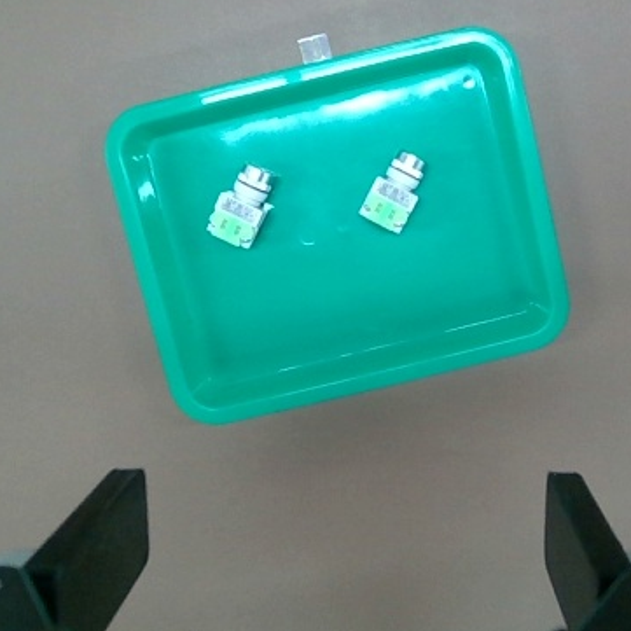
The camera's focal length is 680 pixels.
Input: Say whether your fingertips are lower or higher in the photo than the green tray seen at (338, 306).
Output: lower
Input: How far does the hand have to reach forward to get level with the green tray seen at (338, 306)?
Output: 40.8 cm
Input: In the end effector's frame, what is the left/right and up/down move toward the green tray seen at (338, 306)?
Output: left 3.6 cm, then down 3.7 cm
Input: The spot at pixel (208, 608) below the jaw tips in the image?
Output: yes
